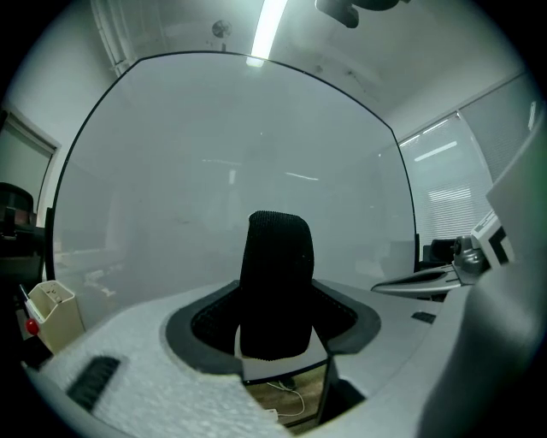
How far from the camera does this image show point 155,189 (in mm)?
162

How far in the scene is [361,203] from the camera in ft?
0.902

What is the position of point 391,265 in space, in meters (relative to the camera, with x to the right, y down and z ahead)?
(0.355, 0.144, 0.299)

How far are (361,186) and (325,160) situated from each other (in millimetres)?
122

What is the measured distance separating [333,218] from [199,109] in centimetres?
35.7

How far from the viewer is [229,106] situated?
214mm

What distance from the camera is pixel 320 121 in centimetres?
27.4

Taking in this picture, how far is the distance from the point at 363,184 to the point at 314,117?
0.212m

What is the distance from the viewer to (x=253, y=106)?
0.750 ft

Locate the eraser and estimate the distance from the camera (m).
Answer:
(275, 282), 0.097 m

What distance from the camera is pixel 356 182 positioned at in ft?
0.914

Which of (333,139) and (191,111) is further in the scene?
(333,139)

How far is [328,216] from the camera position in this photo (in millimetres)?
246

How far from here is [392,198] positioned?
0.337 meters

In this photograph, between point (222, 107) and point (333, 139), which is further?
point (333, 139)

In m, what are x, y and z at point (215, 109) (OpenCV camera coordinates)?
(-0.120, -0.224, 0.206)

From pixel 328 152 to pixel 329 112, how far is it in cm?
16.5
